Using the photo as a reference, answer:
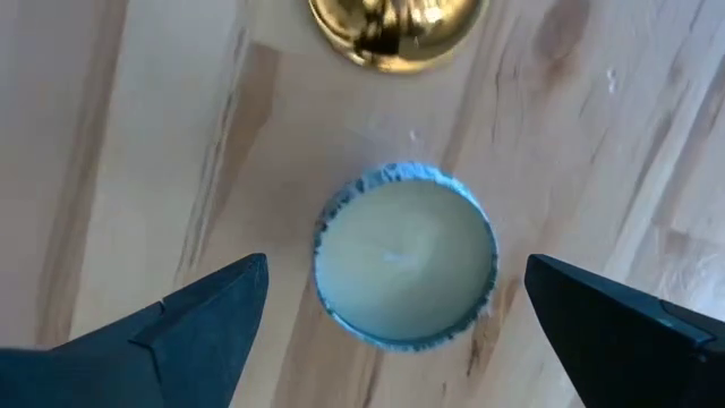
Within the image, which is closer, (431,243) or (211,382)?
(211,382)

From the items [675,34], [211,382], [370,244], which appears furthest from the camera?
[675,34]

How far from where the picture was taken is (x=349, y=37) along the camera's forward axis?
0.132 meters

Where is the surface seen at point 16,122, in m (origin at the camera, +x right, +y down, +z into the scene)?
(-0.133, -0.031, 0.137)

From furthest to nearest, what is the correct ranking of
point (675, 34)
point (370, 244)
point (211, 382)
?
point (675, 34)
point (370, 244)
point (211, 382)

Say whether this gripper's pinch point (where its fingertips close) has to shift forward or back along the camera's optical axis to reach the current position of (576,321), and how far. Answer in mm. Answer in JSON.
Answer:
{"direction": "back", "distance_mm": 24}

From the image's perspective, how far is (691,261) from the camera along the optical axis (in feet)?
0.529

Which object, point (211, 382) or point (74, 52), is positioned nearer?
point (211, 382)

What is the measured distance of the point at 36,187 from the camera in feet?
0.464

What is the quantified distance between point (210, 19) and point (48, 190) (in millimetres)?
92

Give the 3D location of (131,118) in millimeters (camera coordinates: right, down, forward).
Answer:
(-91, -33, 139)

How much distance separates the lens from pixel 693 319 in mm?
67

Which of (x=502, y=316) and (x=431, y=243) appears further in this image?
(x=502, y=316)

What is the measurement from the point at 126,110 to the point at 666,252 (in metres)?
0.231

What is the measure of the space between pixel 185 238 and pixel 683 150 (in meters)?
0.209

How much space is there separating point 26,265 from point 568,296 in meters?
0.195

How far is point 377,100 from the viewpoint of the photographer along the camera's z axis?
0.142m

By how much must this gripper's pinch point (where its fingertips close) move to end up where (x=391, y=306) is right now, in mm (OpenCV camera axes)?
(-3, 16, 17)

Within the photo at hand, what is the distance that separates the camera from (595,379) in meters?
0.080

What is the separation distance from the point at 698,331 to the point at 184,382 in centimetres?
9.1

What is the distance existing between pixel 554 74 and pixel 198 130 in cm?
14.1

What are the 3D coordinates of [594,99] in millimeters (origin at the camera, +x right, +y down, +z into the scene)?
(90, -42, 147)

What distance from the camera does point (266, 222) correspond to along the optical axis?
14.9 cm

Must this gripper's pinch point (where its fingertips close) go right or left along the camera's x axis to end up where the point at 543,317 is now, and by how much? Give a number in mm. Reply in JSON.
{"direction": "right", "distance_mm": 36}

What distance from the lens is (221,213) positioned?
14.7 centimetres

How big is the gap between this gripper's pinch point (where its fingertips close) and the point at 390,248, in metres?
0.014

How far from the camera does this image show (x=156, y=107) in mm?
138
